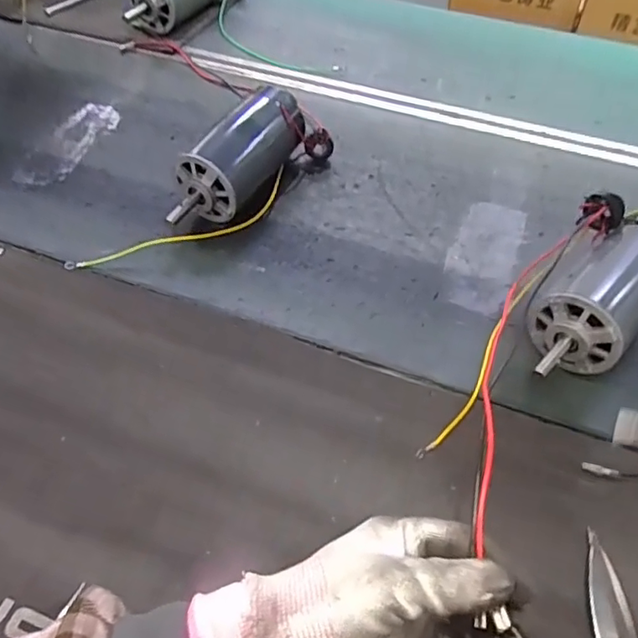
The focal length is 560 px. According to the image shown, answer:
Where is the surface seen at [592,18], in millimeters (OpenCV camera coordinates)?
(531, -582, 1106)

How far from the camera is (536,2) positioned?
114.3cm

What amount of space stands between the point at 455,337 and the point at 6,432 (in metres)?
0.39

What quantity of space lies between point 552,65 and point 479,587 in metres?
0.78

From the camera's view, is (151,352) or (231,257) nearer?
(151,352)

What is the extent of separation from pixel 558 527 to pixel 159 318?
1.244ft

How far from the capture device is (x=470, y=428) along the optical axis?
1.457 ft

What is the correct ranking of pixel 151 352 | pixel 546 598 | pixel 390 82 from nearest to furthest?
pixel 546 598, pixel 151 352, pixel 390 82

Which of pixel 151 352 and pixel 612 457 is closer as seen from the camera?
pixel 612 457

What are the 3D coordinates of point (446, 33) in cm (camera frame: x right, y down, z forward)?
(19.8, -44.1, 88.5)

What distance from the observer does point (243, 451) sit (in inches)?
17.56

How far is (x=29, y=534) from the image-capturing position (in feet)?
1.30

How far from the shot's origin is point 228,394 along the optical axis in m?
0.47

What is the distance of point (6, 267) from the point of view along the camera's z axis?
0.56m

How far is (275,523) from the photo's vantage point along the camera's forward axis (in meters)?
0.41

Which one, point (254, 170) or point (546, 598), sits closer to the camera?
point (546, 598)

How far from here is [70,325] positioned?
0.51 meters

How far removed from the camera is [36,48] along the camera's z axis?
0.86 metres

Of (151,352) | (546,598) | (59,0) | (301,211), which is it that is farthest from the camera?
(59,0)

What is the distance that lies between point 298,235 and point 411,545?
40.0 centimetres

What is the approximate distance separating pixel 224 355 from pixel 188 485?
121 millimetres

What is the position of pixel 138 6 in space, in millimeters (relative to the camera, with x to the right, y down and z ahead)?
(-261, -453, 838)

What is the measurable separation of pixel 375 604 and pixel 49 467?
0.30 meters
